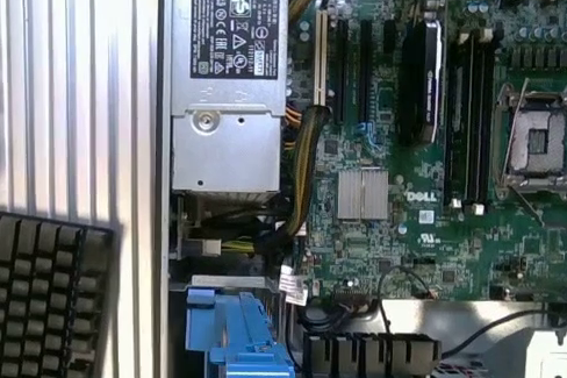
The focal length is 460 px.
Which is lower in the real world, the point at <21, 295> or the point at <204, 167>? The point at <21, 295>
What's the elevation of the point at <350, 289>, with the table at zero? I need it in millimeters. 17 millimetres
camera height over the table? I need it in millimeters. 437 millimetres
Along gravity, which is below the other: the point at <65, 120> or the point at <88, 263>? The point at <65, 120>
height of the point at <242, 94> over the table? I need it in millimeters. 168 millimetres
